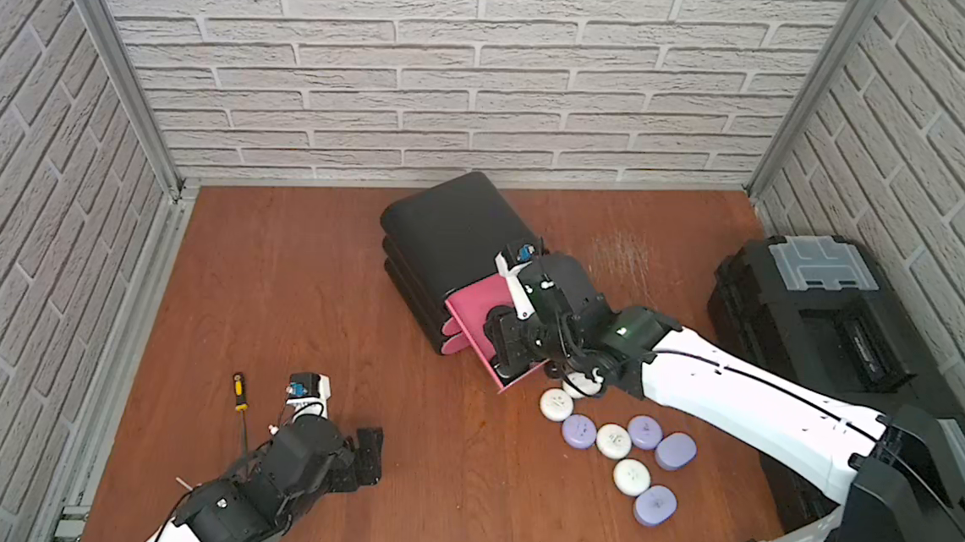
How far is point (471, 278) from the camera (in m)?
0.870
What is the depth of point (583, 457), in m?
0.890
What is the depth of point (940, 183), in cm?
81.5
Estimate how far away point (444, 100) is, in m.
1.116
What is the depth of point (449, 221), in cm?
96.6
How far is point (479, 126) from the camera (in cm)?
115.7
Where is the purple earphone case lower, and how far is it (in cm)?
(655, 504), 82.6 cm
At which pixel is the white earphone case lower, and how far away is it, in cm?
(631, 477), 85.3 cm
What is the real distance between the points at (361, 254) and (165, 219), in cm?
43.0
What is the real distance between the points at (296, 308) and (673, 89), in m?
0.773
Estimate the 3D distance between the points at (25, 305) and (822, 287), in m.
1.098
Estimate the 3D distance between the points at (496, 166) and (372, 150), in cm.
24.9
